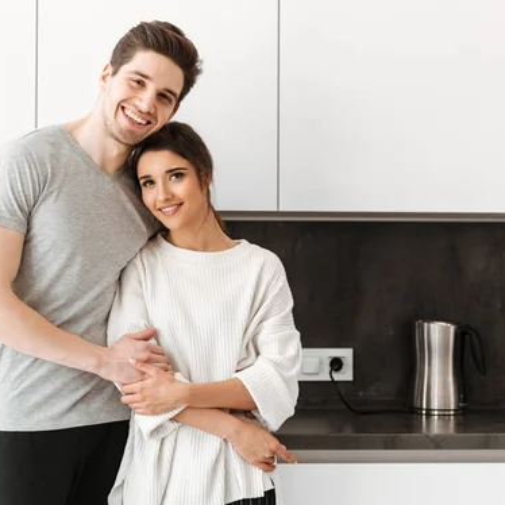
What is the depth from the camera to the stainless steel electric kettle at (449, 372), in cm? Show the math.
Edge pixels: (448, 322), (448, 414)
True size across the line of sight ≈ 23.4 cm
Apparent size = 414 − 322 = 92 px
Focal length ≈ 910 px
Depth = focal length × true size / apparent size = 910 × 23.4 / 92 = 231.5 cm
